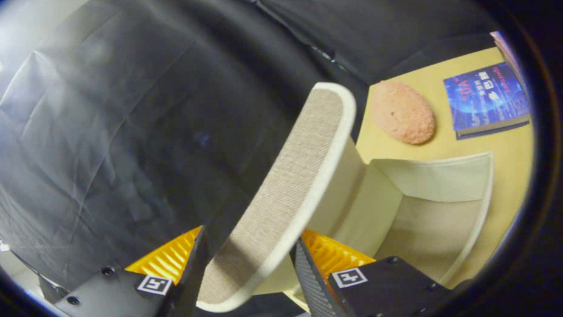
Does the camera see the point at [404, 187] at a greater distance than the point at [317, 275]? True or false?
True

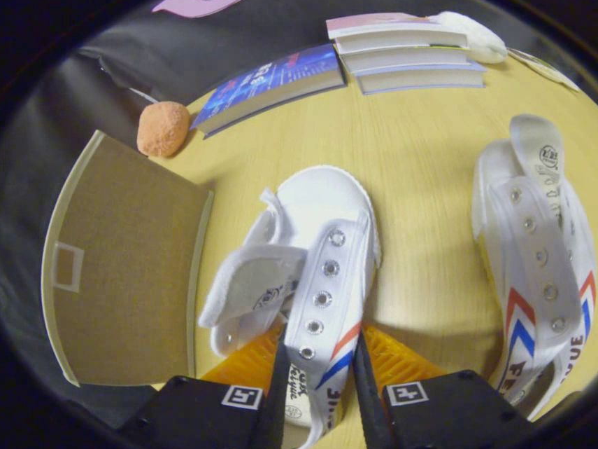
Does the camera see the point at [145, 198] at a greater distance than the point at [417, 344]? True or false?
True

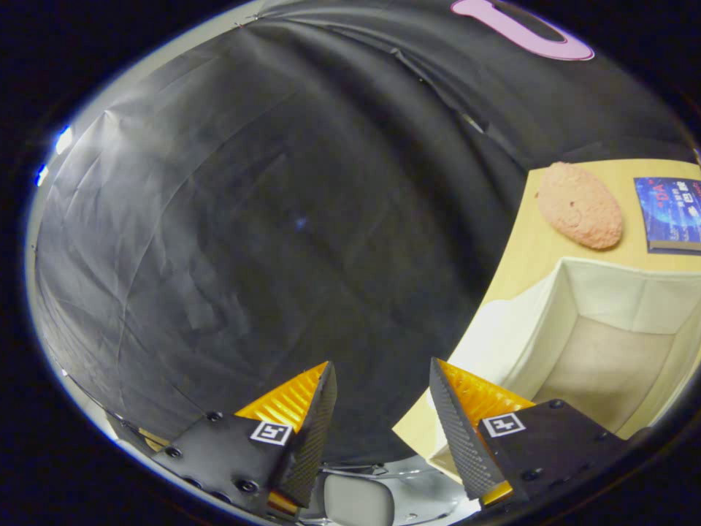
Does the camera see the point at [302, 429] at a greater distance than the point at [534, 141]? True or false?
False

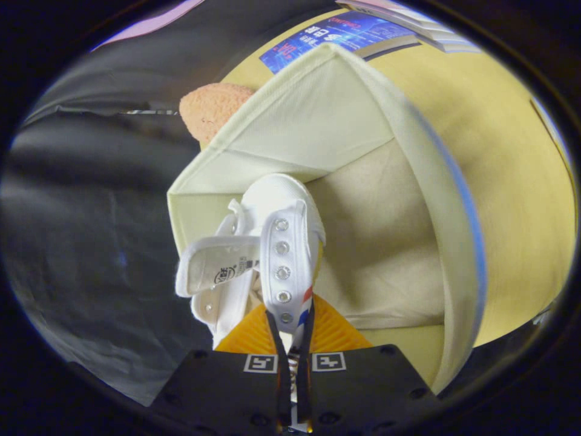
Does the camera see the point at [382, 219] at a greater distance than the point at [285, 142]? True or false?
True

